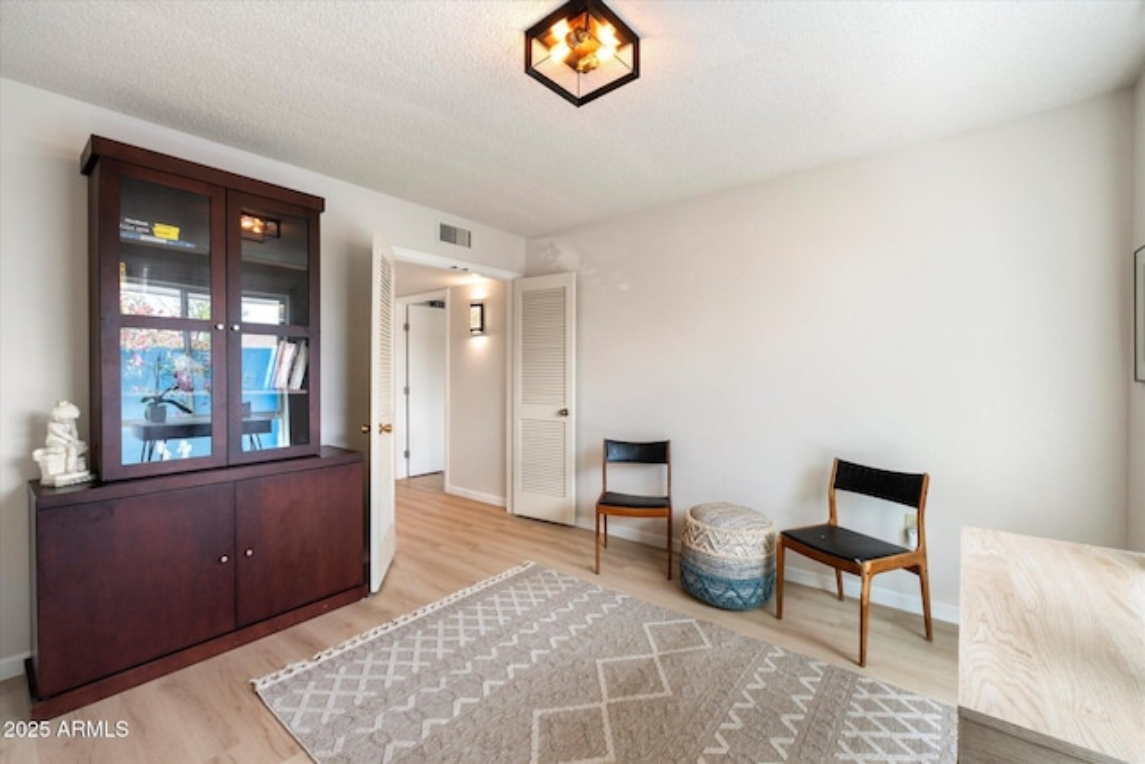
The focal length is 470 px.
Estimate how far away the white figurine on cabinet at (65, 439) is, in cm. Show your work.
Opposite edges: (60, 401), (79, 484)
Physical size ≈ 34.4 cm
Size in pixels = √((79 - 60)² + (484 - 401)²) = 85 px
Distance = focal length · physical size / size in pixels = 470 · 34.4 / 85 = 190.2 cm
